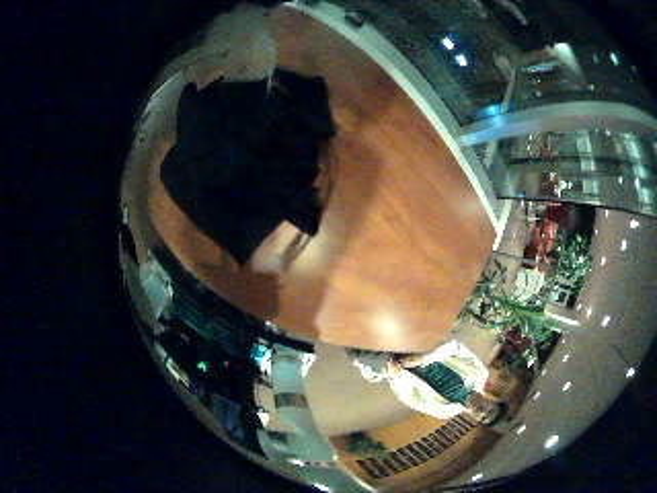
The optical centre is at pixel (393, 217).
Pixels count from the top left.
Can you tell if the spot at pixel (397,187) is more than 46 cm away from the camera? no
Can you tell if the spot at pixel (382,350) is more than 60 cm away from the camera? no
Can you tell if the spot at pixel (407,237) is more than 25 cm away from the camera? yes
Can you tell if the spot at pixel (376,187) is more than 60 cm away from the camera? no
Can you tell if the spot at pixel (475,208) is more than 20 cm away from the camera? yes
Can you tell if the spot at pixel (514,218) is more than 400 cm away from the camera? no
